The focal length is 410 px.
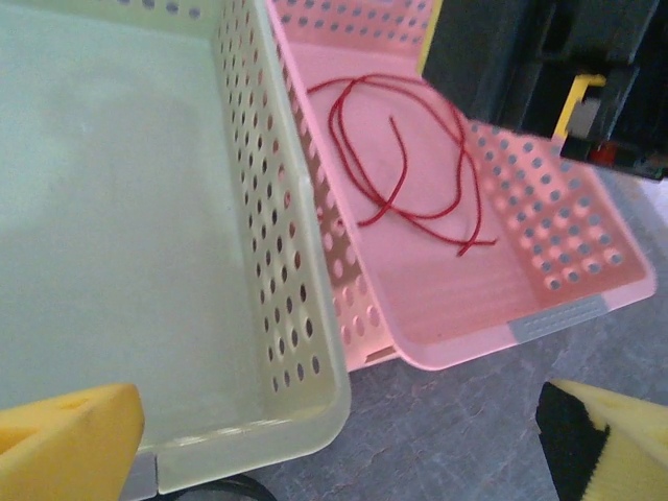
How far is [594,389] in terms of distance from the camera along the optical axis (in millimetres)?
84

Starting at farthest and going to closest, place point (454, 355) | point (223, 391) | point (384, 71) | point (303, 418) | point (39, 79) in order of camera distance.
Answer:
point (384, 71), point (39, 79), point (223, 391), point (454, 355), point (303, 418)

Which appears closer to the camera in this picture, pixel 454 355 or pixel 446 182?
pixel 454 355

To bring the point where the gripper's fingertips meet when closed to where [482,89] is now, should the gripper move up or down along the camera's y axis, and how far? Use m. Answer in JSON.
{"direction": "up", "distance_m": 0.086}

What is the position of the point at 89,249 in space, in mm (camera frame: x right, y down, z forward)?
(-122, -1, 208)

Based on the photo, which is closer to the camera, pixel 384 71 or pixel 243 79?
pixel 243 79

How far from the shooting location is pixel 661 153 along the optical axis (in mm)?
120

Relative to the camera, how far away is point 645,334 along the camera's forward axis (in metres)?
0.365

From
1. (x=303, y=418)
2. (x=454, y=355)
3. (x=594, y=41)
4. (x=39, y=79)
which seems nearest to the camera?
(x=594, y=41)

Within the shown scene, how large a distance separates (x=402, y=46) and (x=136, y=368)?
35.4 cm

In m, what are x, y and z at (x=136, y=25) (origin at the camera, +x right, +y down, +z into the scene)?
(-0.132, -0.155, 0.279)

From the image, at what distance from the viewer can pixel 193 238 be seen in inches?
9.15

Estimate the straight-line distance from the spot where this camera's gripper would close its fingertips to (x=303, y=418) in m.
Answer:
0.053

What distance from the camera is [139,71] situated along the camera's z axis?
0.268 m

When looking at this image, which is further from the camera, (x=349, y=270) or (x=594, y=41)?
(x=349, y=270)

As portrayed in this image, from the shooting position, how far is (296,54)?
13.30 inches

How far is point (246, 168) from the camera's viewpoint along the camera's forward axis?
0.774 ft

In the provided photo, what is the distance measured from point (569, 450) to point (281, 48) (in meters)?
0.207

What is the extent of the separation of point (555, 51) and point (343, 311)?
13.3cm

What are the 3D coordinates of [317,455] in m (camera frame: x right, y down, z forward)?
(-0.006, 0.106, 0.212)

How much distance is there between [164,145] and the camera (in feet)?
0.824

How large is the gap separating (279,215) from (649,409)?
15.2cm

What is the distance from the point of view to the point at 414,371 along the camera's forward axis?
256 mm

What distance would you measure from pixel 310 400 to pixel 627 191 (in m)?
0.523

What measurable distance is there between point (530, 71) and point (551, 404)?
0.093 metres

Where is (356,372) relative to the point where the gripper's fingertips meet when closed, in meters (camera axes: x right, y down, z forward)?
(0.015, 0.036, 0.147)

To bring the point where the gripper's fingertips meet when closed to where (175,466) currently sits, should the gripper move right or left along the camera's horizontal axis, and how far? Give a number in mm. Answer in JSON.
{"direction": "left", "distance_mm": 45}
